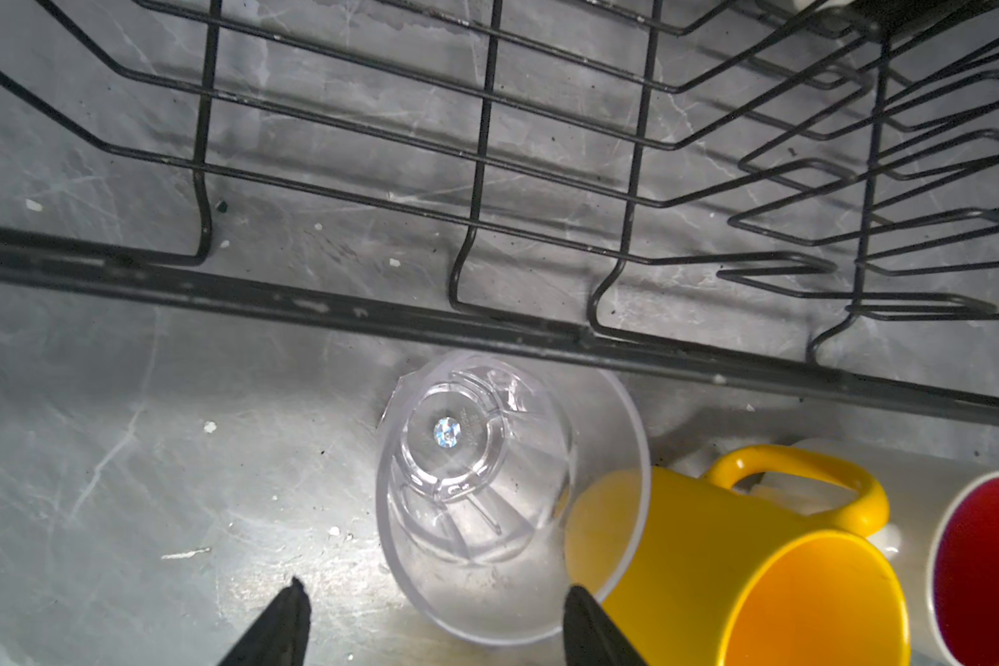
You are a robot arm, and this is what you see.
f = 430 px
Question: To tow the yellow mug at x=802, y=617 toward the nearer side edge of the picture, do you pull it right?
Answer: Yes

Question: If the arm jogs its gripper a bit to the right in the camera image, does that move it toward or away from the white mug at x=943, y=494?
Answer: Toward

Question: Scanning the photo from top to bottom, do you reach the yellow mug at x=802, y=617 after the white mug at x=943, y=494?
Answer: Yes

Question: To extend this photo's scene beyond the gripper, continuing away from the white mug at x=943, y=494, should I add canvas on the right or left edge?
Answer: Left

